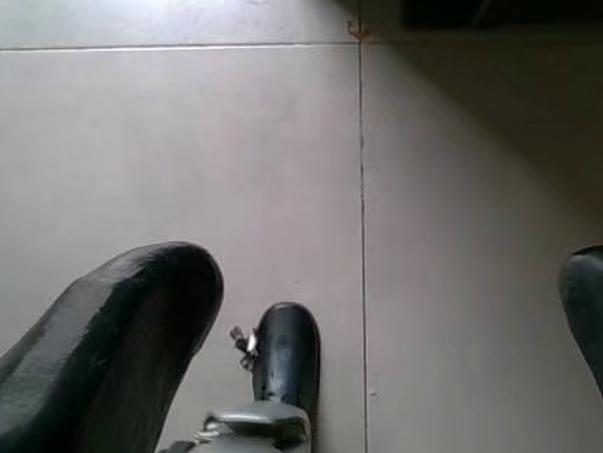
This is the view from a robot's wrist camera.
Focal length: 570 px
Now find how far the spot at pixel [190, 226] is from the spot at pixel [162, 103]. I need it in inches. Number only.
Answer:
5.7
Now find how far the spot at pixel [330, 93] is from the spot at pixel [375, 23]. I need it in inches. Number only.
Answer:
4.0
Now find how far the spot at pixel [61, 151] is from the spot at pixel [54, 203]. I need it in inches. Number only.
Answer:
2.4
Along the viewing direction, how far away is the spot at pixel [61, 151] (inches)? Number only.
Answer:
26.3
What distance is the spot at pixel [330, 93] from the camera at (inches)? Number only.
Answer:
25.8
